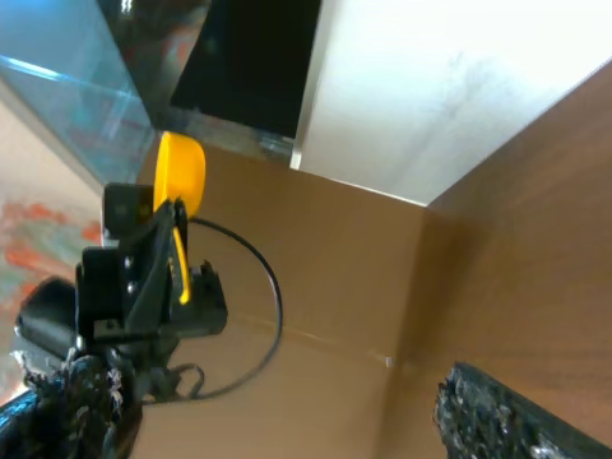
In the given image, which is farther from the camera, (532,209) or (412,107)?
(412,107)

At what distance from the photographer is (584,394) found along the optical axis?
17.09 inches

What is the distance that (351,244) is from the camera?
3.567ft

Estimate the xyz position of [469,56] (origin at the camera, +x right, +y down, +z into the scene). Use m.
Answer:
(0.238, -0.252, 0.615)

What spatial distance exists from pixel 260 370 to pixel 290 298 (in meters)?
0.18

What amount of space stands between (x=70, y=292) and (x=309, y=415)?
0.75m

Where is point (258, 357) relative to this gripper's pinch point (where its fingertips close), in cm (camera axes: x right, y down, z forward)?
(-10.6, 26.5, 86.7)

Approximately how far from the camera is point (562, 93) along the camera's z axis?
2.083 feet

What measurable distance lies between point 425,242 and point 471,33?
1.850 ft

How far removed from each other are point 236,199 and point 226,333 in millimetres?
339

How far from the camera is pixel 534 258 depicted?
586 millimetres

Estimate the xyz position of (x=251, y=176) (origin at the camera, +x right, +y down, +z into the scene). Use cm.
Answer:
(-14.6, -14.1, 109.9)

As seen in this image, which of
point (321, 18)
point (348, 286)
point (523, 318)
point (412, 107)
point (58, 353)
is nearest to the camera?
point (58, 353)

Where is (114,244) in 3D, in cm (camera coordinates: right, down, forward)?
(-15.1, 1.2, 31.7)

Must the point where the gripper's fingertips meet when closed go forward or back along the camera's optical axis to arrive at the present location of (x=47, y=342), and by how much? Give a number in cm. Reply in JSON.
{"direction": "forward", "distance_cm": 22.8}

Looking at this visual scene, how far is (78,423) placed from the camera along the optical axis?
78mm

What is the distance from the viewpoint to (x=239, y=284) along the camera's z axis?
3.272 feet

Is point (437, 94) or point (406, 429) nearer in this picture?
point (437, 94)

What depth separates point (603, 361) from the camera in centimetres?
42.4

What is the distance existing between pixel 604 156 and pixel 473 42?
0.23 metres

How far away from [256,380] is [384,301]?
36.9 centimetres

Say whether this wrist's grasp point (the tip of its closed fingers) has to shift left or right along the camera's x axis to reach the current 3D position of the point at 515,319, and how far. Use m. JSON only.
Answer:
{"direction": "right", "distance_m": 0.294}

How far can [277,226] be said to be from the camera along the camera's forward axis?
1067 mm

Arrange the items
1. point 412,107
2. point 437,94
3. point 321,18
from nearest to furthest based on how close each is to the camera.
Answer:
point 321,18
point 437,94
point 412,107

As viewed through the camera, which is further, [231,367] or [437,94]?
[231,367]

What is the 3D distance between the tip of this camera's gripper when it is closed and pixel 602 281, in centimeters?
48.2

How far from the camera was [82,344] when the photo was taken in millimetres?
259
